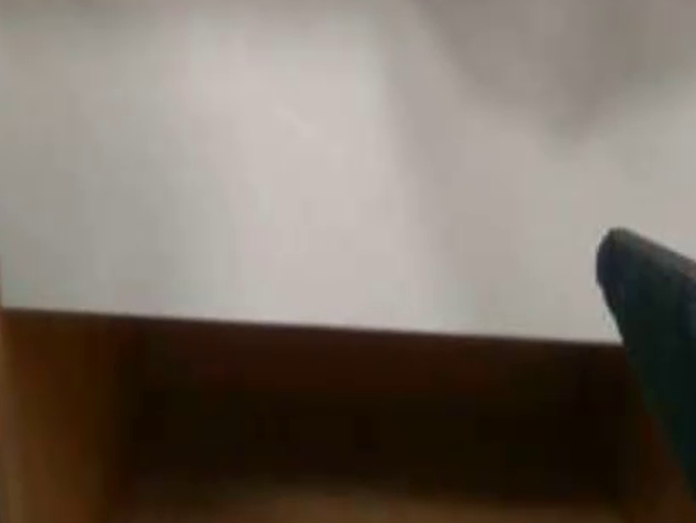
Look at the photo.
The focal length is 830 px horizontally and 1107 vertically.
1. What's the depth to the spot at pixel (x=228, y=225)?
around 35.0 cm
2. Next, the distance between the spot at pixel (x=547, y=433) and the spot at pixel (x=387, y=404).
around 12.4 cm
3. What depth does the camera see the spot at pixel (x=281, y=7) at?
around 32.1 cm
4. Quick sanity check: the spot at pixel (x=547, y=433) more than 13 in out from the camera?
yes
